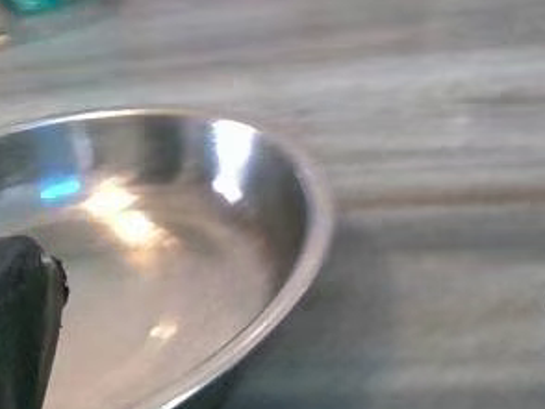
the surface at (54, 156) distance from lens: 0.22 m
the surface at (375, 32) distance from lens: 0.35 m
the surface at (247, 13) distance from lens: 0.41 m
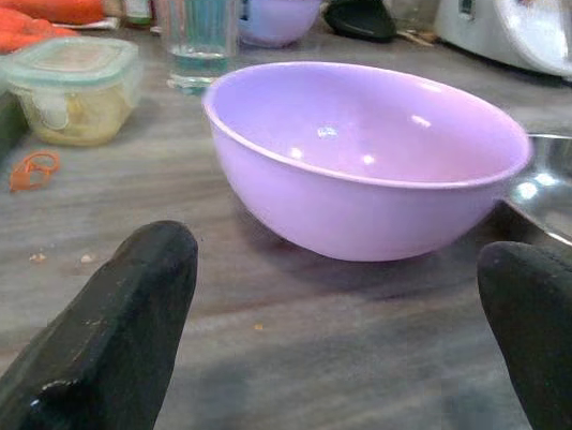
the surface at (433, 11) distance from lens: 0.71 m
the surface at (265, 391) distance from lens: 0.14 m
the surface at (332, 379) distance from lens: 0.15 m
